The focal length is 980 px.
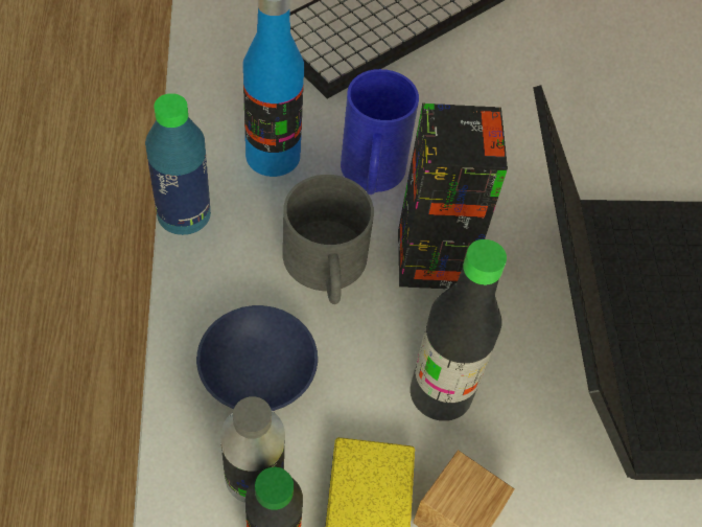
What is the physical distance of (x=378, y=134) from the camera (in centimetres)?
97.0

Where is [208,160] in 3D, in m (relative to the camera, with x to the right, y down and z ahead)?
(-0.155, -0.112, 1.059)

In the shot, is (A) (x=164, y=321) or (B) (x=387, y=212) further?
(B) (x=387, y=212)

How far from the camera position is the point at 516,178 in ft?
3.527

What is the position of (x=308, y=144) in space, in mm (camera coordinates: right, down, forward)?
(-47, -131, 1081)

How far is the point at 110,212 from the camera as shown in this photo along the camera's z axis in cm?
192.1

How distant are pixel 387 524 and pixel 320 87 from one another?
51.9cm

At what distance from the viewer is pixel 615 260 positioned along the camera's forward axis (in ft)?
3.308

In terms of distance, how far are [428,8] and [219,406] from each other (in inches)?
22.45

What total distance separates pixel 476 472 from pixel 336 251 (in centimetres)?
24.2

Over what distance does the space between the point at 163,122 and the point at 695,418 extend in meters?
0.561

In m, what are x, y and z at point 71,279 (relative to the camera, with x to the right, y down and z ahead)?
(-0.526, 0.030, 1.831)

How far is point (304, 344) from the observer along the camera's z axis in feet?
3.021

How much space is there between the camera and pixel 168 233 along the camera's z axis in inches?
39.47

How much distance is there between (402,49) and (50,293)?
3.134 feet

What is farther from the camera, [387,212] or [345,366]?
[387,212]

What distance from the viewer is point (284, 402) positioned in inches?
34.85

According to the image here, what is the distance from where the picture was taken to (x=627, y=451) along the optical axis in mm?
849

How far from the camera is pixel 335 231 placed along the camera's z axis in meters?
1.014

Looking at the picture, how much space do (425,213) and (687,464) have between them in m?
0.329
